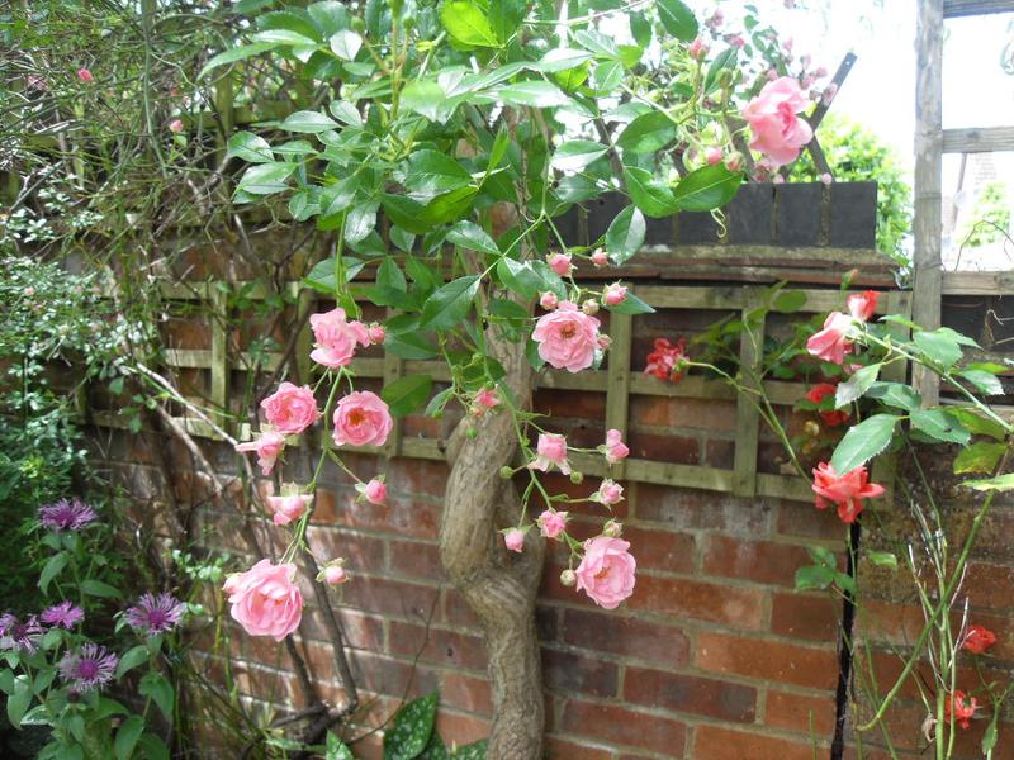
d(the red brick at (767, 660), the wooden trellis at (554, 378)) (m): 0.53
length (the red brick at (767, 660)) (m): 0.21
